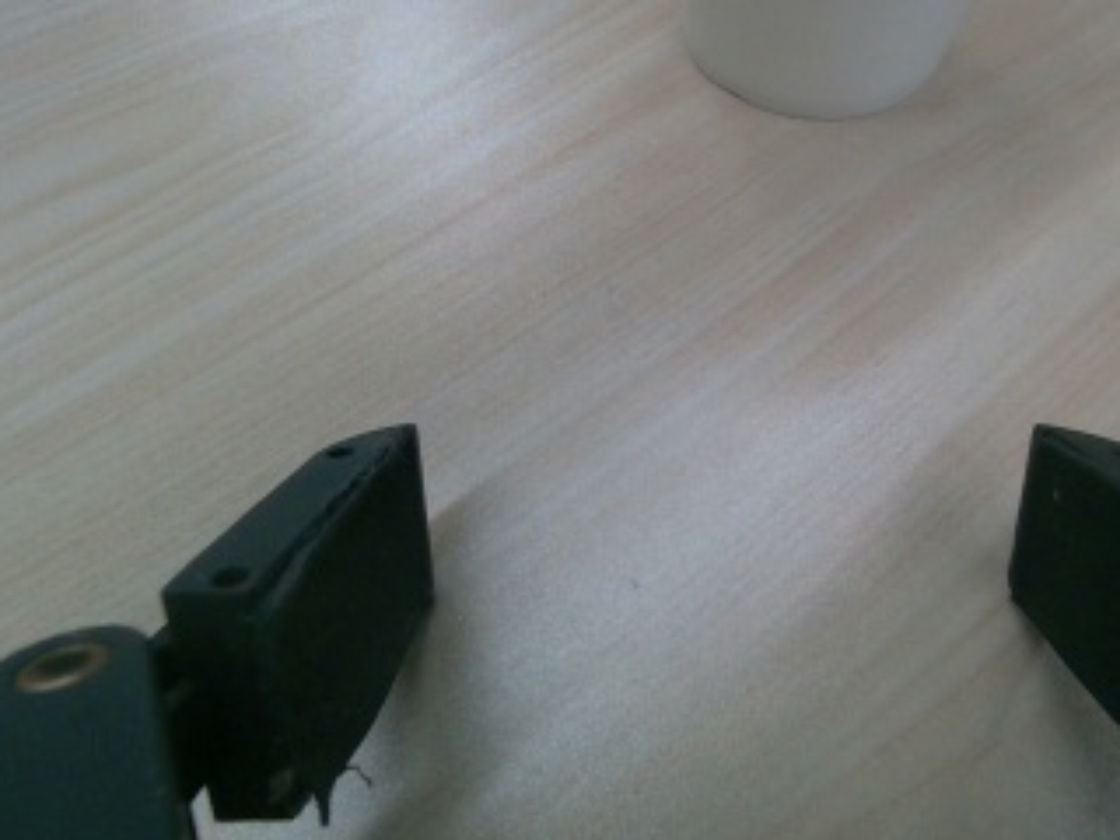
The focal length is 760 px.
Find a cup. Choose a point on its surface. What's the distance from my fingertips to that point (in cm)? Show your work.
Where the fingertips would meet: at (712, 470), depth ≈ 11.4 cm
Cup: at (820, 61), depth ≈ 14.2 cm
Forward = object depth - fingertip depth = 14.2 - 11.4 = 2.8 cm
Right of the fingertips ≈ 2.3 cm
Down from the fingertips ≈ -7.5 cm
Straight-line distance = sqrt(forward^2 + right^2 + down^2) = sqrt(2.8^2 + 2.3^2 + (-7.5)^2) = 8.3 cm
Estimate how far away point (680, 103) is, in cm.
15.5
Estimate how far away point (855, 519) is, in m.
0.12
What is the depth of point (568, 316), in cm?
13.1
